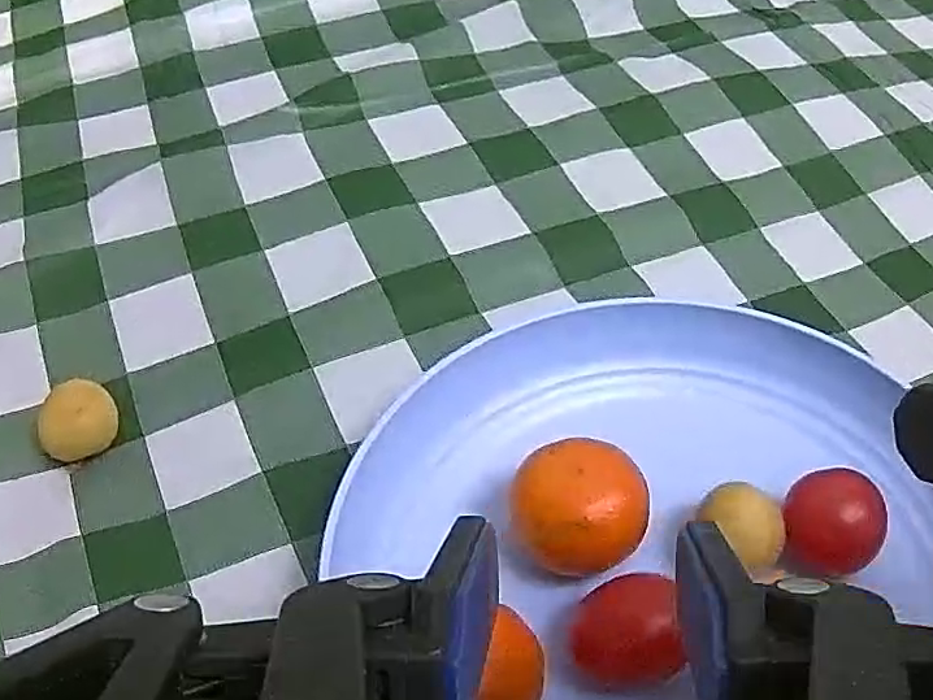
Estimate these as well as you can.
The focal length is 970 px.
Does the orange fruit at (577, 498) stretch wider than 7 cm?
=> Nope
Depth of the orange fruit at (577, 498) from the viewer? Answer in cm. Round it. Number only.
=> 26
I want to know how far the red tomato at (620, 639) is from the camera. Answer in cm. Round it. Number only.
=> 24
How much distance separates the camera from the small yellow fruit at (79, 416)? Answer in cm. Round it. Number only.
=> 27
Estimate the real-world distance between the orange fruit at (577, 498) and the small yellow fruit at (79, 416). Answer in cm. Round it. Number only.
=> 16
